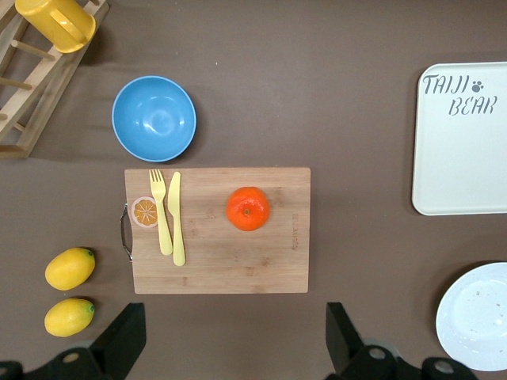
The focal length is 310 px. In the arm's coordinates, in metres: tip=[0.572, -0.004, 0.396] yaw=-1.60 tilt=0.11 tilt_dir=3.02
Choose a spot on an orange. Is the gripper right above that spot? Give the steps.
Orange: at (249, 207)
Going straight down, the gripper lands at: (251, 188)
Offset right in the picture ≈ -0.004 m
Offset up in the picture ≈ -0.025 m
Picture right, in the arm's axes = (cos(yaw), sin(yaw)) = (cos(-1.60), sin(-1.60)) = (-0.029, -1.000)
Picture up, in the arm's axes = (-sin(yaw), cos(yaw)) = (1.000, -0.029)
Move = offset right * picture right + offset up * picture up = -0.004 * (-0.029, -1.000) + (-0.025) * (1.000, -0.029) = (-0.025, 0.005) m
New position = tip + move = (0.572, -0.004) + (-0.025, 0.005) = (0.547, 0.001) m
Distance to move = sqrt((-0.025)^2 + 0.005^2) = 0.025 m
Lined up (within 0.02 m)? 0.025 >= 0.02, so no
